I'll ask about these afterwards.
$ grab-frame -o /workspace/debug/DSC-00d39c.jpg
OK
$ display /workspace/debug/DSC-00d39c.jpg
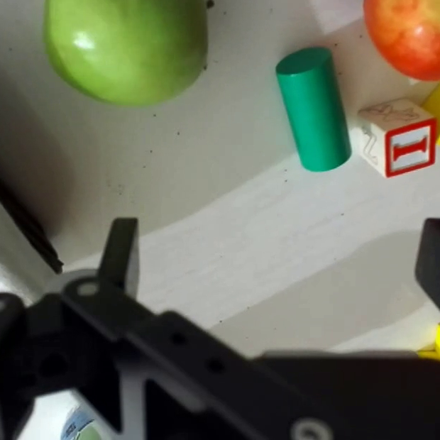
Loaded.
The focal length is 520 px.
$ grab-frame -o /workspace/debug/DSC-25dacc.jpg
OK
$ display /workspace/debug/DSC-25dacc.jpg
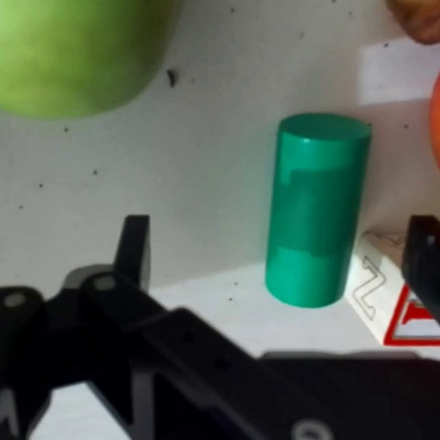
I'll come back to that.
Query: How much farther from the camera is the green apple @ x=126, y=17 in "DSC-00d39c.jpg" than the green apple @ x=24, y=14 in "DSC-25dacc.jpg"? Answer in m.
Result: 0.093
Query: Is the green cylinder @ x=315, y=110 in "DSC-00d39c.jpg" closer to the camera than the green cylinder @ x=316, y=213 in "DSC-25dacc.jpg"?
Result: no
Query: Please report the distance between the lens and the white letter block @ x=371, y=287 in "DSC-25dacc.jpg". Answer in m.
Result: 0.194
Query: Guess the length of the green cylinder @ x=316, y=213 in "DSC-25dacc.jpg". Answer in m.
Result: 0.066
